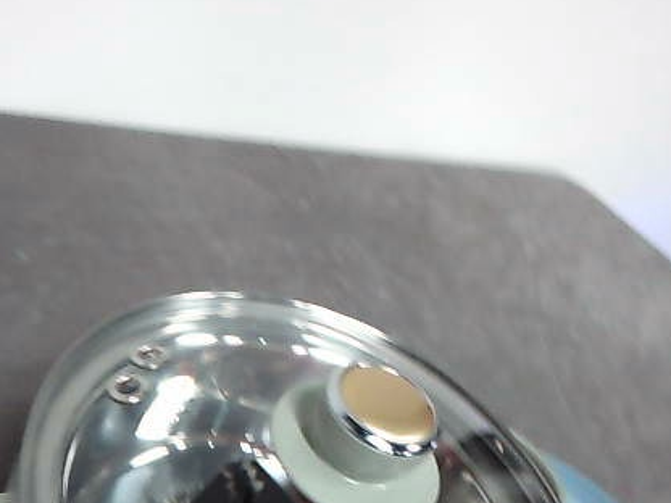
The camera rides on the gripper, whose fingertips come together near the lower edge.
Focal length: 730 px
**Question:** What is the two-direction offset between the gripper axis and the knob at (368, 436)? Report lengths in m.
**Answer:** Right 0.043 m, down 0.048 m.

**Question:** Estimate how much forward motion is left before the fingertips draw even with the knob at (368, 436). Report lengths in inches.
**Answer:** About 4.3 in.

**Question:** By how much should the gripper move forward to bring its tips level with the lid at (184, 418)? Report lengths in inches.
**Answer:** About 8.1 in.

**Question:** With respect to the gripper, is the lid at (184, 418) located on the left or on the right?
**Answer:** Left.

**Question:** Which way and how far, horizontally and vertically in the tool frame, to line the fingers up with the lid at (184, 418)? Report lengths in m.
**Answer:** Left 0.028 m, down 0.090 m.

